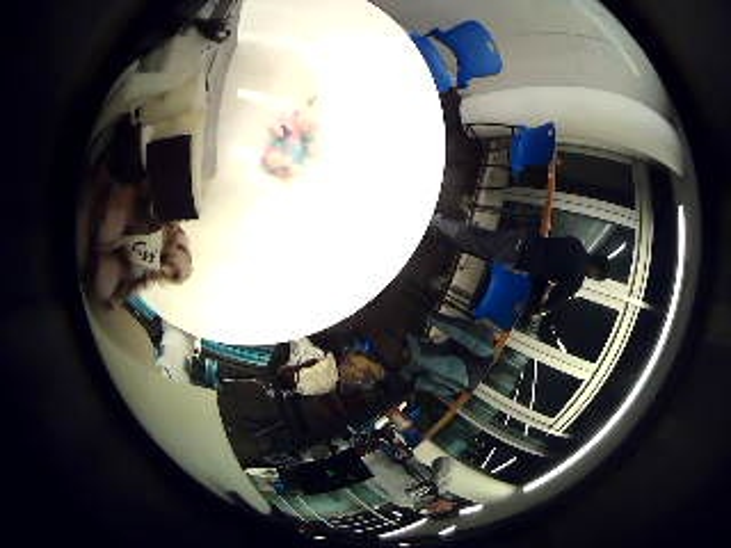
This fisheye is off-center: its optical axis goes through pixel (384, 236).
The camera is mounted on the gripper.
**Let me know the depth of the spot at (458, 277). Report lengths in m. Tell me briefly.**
Approximately 2.503 metres.

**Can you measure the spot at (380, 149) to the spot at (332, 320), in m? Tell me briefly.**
Estimated: 0.505 metres.

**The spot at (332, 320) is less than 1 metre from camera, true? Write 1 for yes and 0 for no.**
1

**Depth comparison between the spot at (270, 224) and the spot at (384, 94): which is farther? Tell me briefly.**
The spot at (384, 94) sits farther back.

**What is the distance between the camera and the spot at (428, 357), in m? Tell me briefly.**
Roughly 1.084 metres.

